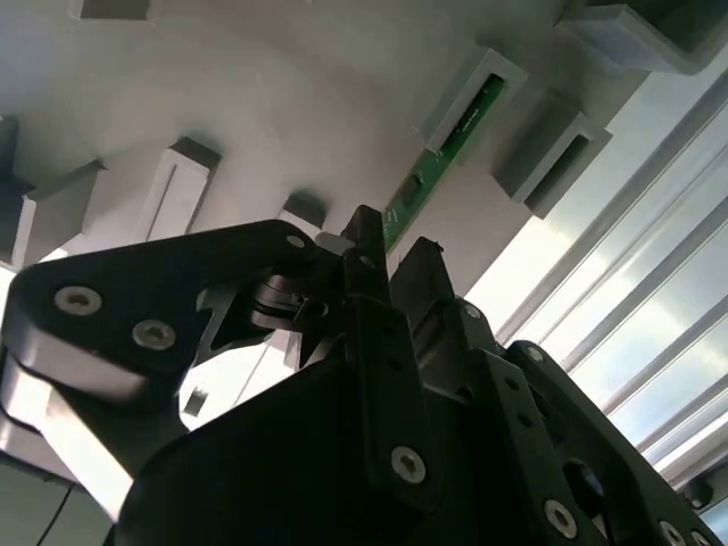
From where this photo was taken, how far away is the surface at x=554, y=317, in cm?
About 21.8 cm.
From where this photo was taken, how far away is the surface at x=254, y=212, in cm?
About 18.5 cm.
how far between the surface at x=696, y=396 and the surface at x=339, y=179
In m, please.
About 0.225 m.
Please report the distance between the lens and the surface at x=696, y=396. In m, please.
About 0.240 m.
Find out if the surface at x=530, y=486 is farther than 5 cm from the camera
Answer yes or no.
Yes.
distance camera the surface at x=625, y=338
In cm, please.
About 22.2 cm.
